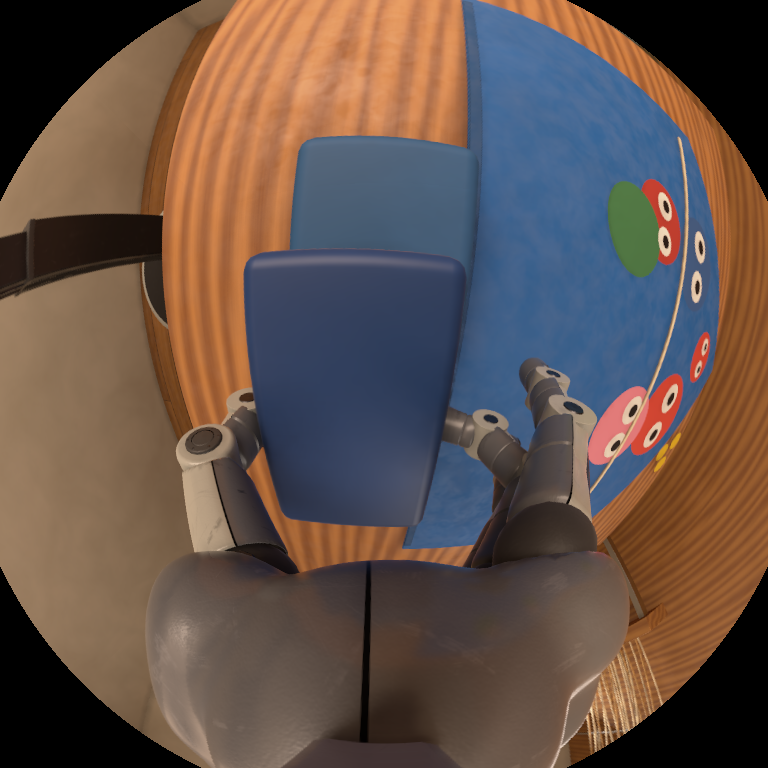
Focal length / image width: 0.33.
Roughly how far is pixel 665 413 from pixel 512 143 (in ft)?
2.508

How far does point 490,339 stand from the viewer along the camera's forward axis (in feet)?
1.098

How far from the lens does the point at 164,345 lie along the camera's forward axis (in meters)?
1.099

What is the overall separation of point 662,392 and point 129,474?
2.316m

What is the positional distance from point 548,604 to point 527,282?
0.368 metres

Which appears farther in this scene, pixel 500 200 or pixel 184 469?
pixel 500 200

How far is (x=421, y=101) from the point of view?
190 millimetres

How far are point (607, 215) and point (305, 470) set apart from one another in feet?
1.696

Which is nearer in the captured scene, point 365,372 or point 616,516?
point 365,372

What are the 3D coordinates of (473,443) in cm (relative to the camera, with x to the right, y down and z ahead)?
(4.8, 3.2, 13.0)

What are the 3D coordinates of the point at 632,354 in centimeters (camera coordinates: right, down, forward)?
(49.1, -5.8, 33.4)

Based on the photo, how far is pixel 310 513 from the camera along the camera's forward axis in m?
0.132

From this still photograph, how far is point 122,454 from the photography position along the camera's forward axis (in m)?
0.866

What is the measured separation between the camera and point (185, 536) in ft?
4.324

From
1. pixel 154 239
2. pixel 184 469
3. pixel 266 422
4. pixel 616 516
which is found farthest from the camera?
pixel 616 516

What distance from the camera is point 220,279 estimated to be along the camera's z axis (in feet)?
0.993

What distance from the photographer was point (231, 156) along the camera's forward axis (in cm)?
21.7

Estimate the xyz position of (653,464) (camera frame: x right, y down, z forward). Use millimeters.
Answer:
(951, 284, 508)

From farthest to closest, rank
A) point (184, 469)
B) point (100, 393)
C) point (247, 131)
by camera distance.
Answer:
point (100, 393), point (247, 131), point (184, 469)

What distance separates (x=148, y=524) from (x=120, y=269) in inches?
60.61

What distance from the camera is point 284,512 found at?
0.133 meters

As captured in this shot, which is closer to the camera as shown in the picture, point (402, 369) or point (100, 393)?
point (402, 369)

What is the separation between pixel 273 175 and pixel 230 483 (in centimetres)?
36.9
